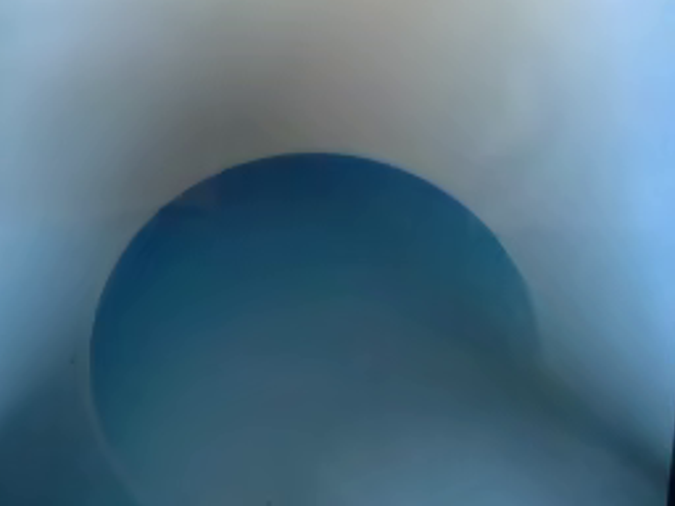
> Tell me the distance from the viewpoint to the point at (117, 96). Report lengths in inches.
Depth: 3.0 in.
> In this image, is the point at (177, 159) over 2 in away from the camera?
yes
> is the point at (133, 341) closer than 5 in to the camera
yes
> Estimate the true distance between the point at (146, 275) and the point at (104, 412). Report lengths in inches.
Approximately 0.6 in.
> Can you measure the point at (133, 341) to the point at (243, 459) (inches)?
The distance is about 0.6 in.
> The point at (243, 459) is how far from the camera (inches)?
It's 3.4 in away.
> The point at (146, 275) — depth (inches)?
It's about 3.2 in away.
